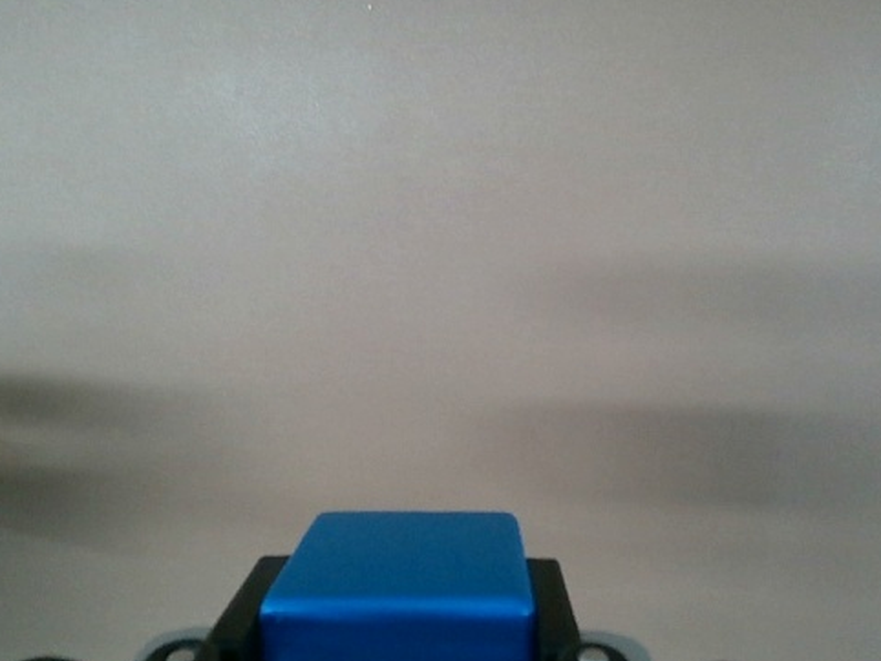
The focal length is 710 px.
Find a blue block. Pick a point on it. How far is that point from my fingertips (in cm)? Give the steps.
Where the fingertips would meet: pixel (413, 597), depth ≈ 16.4 cm
Blue block: pixel (393, 660), depth ≈ 12.4 cm
Ahead = object depth − fingertip depth = 12.4 − 16.4 = -4.0 cm
Right of the fingertips ≈ -0.1 cm
Down from the fingertips ≈ -0.4 cm
Distance = √(ahead² + right² + down²) = √((-4.0)² + (-0.1)² + (-0.4)²) = 4.0 cm
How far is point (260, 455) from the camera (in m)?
0.419
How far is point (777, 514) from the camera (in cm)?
39.1
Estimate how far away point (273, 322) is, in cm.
39.8
